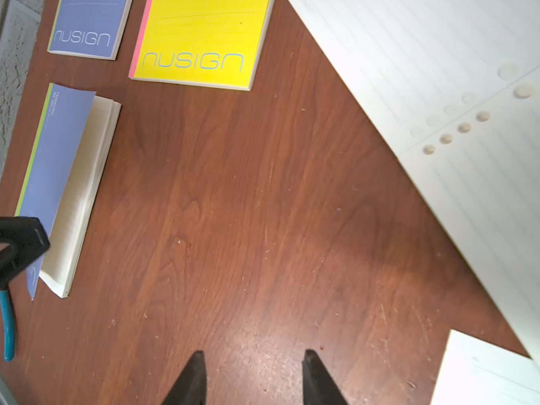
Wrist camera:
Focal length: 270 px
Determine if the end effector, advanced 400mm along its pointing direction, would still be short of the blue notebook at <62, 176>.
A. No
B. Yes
A
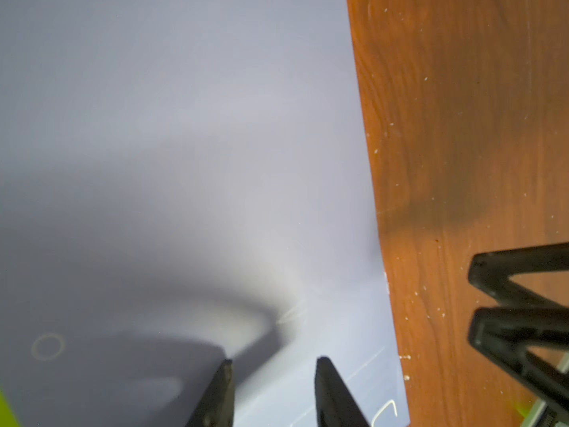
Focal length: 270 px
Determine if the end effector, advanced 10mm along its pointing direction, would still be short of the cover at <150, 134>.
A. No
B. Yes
B
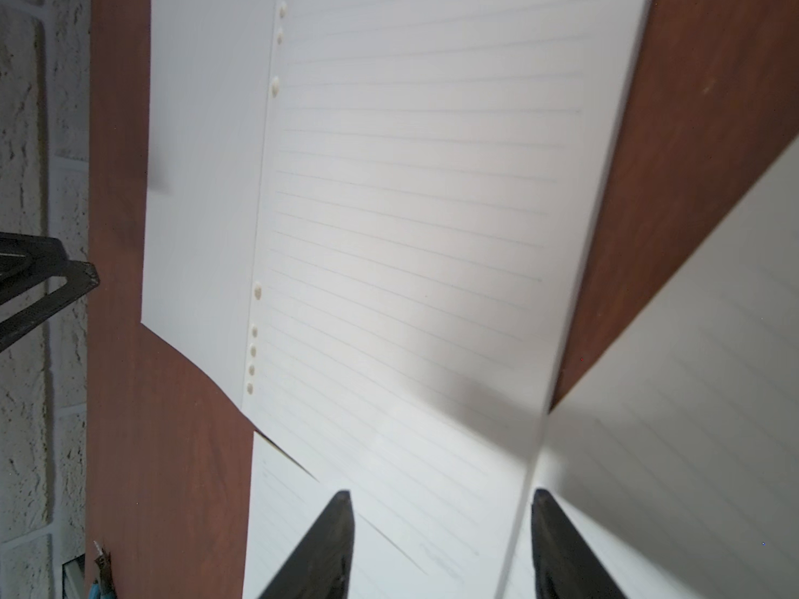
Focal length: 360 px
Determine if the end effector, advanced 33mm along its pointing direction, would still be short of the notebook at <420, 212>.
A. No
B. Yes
B
